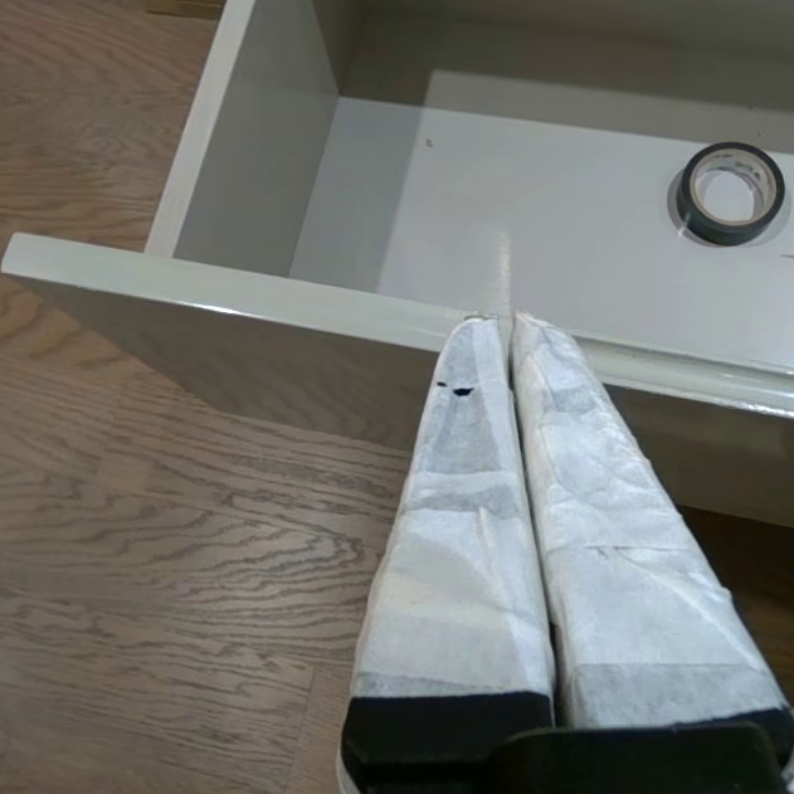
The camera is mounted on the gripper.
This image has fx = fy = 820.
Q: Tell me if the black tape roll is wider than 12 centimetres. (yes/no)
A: no
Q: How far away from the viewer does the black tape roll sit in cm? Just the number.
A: 52.6
